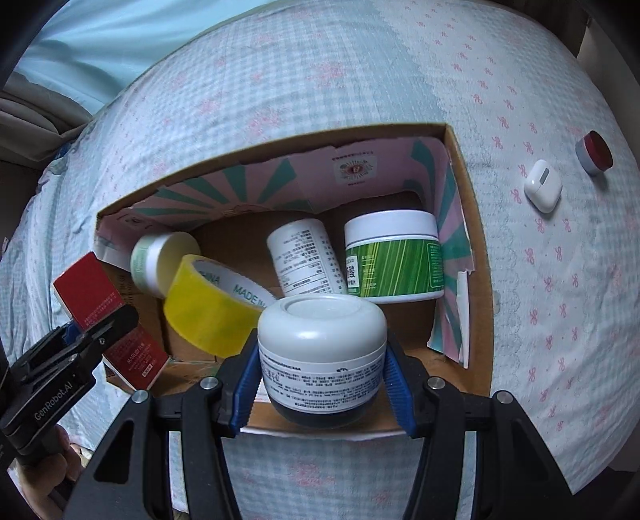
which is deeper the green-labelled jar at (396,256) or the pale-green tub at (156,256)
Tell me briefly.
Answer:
The pale-green tub is further.
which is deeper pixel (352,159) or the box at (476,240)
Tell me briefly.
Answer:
Pixel (352,159) is further.
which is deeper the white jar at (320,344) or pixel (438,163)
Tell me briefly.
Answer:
Pixel (438,163) is further.
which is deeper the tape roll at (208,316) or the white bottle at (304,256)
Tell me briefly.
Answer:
The white bottle is further.
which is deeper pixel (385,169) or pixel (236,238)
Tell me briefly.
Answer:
Pixel (236,238) is further.
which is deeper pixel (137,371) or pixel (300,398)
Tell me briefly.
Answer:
Pixel (137,371) is further.
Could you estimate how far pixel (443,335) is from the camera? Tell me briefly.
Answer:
It's about 15.6 centimeters away.
